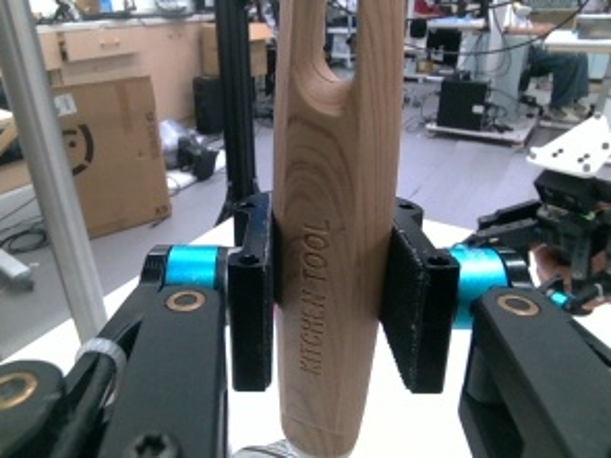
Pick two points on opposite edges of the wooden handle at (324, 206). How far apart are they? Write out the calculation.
Physical size ≈ 2.4 cm
Edges: (274, 205), (392, 209)
Apparent size = sqrt((392 - 274)^2 + (209 - 205)^2) = 118 px
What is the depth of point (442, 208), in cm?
220.2
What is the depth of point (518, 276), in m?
0.084
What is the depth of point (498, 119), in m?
3.172
